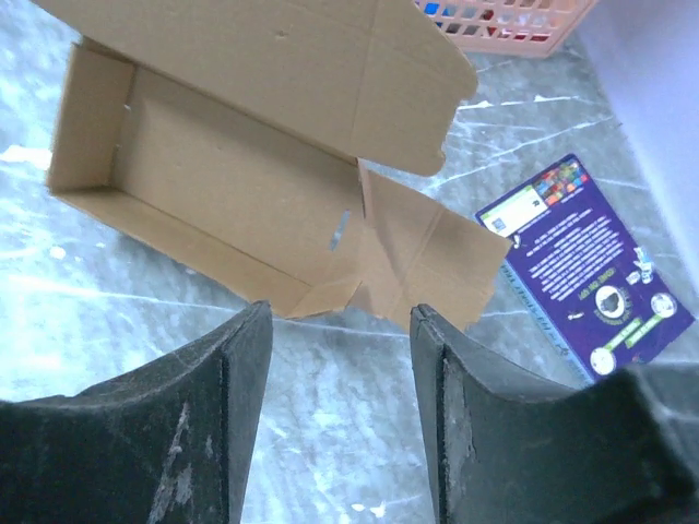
Guess how far the spot at pixel (504, 142) is from the lens. I need it in inches.
Answer: 17.4 in, roughly.
What distance is the spot at pixel (623, 134) from the camera at, in inches?
Answer: Roughly 19.2 in.
Which one's further back, the spot at pixel (423, 245) or the spot at pixel (399, 393)?
Answer: The spot at pixel (399, 393) lies farther out.
Determine whether the spot at pixel (283, 205) or the spot at pixel (271, 82) is closer to the camera.
Answer: The spot at pixel (271, 82) is the nearer one.
Please tell me the depth of the spot at pixel (95, 38) as seen from the camera. I need it in inches.
Answer: Looks like 9.1 in.
Checking: how far is the spot at pixel (423, 245) from the spot at pixel (623, 134), in inches?
Answer: About 14.6 in, straight-line.
